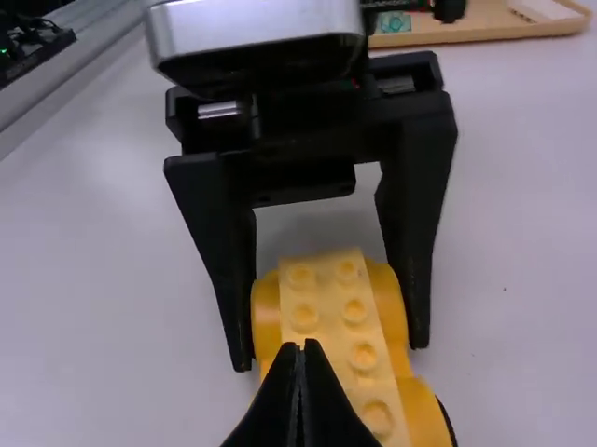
Find how much deeper pixel column 91, row 117 is than pixel column 108, row 429 in this image. Use centimeters. Format: JSON
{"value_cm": 19.3}
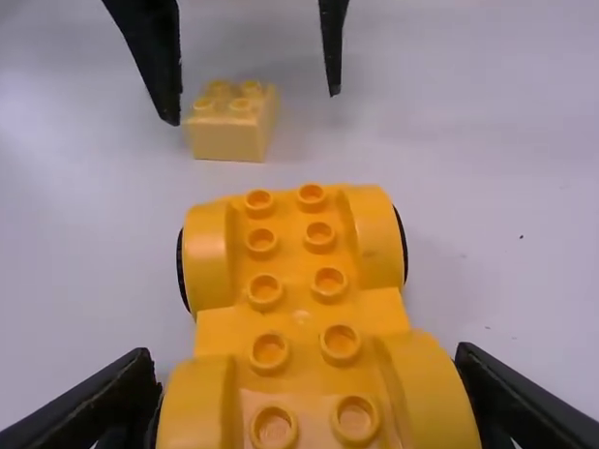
Find how much deeper pixel column 174, row 5 is than pixel column 439, row 414 in this image. Use centimeters. Format: JSON
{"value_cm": 11.4}
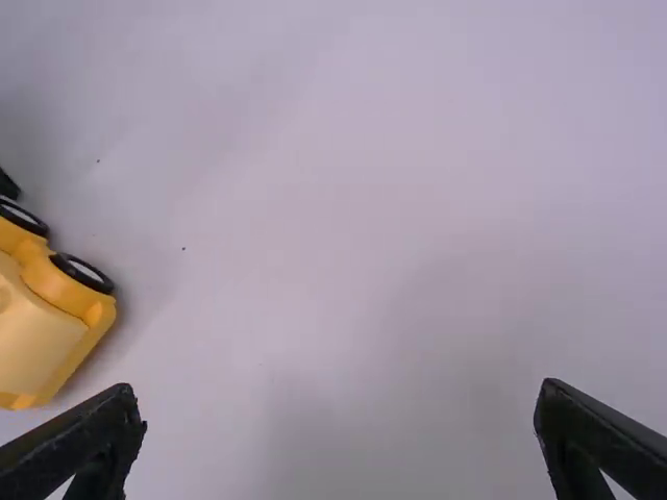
Find how much deeper pixel column 75, row 134 is than pixel column 205, row 365 in this image. Use centimeters. Format: JSON
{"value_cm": 4.2}
